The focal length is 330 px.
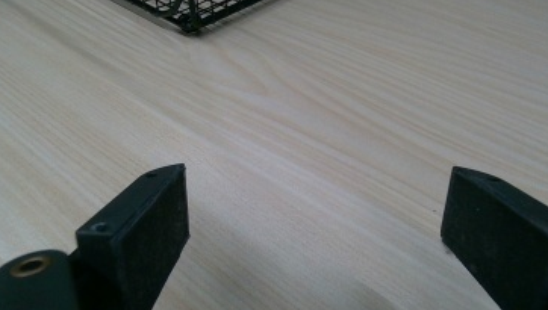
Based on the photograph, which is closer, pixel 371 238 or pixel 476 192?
pixel 476 192

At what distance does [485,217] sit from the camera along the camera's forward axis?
7.7cm

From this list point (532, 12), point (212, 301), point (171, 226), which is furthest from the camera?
point (532, 12)

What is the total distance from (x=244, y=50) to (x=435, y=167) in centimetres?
13.0

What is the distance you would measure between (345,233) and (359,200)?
0.058 ft

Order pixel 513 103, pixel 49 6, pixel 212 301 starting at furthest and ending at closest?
1. pixel 49 6
2. pixel 513 103
3. pixel 212 301

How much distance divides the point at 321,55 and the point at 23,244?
178 mm

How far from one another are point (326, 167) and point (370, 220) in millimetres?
31

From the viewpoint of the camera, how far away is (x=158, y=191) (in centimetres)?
7.1

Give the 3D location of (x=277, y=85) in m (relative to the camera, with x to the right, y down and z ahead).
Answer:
(0.002, -0.039, 0.186)

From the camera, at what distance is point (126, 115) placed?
162 millimetres

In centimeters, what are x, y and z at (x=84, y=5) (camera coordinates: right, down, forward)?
(-13.0, -10.2, 22.7)

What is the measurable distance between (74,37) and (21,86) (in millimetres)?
50

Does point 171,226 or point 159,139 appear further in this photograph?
point 159,139

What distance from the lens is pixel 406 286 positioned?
0.116 meters

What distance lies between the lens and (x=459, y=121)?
0.178 meters

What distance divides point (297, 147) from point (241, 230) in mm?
50

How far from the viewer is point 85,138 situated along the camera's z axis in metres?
0.151

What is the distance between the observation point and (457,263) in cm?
12.3

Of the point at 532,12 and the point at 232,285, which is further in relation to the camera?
the point at 532,12

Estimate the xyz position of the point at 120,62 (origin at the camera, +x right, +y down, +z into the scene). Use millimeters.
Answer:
(-87, -53, 189)

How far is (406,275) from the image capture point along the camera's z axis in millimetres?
119

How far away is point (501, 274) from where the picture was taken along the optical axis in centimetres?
7.2
